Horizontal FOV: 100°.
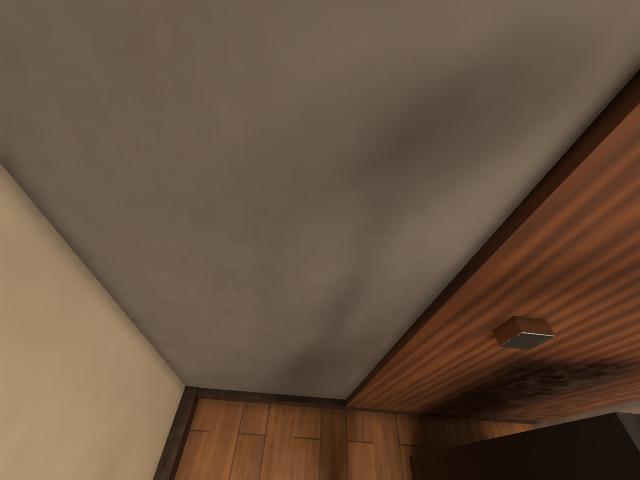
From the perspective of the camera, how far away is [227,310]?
0.70 metres

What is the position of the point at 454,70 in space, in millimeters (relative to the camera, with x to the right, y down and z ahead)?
(144, -181, 285)

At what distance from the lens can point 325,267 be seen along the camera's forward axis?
1.796 feet

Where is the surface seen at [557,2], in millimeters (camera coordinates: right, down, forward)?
(217, -217, 243)

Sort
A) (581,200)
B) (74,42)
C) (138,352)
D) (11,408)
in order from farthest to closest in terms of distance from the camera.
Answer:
(138,352) > (11,408) > (581,200) > (74,42)

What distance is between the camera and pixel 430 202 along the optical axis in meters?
0.41

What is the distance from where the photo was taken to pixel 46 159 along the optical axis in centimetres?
38.6

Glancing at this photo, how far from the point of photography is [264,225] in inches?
18.36

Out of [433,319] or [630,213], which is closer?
[630,213]

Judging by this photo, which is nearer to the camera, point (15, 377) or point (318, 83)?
point (318, 83)

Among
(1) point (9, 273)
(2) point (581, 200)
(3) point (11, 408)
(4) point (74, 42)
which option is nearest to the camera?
(4) point (74, 42)

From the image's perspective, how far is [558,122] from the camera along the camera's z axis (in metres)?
0.32

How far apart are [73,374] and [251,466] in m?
0.95

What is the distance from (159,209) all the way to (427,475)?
141.8 centimetres

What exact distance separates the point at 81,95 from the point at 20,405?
54.8 cm

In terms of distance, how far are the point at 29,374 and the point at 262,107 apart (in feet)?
2.06

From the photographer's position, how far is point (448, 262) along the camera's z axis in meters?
0.52

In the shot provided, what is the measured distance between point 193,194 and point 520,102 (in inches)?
17.87

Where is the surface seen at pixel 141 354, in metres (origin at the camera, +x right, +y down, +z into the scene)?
(-0.568, 0.364, 0.848)

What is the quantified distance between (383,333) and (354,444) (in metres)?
0.88

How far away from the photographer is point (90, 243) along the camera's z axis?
521mm

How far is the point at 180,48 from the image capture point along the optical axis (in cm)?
28.1
